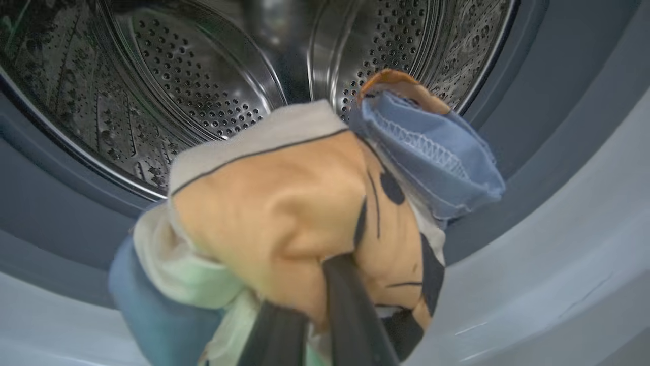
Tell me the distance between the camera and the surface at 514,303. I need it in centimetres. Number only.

13.9

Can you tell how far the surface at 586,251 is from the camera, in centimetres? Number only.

12.4

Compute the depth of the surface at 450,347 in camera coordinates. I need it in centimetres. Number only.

15.0

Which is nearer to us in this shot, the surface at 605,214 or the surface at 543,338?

surface at 605,214

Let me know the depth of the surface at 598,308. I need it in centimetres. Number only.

13.0

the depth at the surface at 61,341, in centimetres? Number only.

12.7

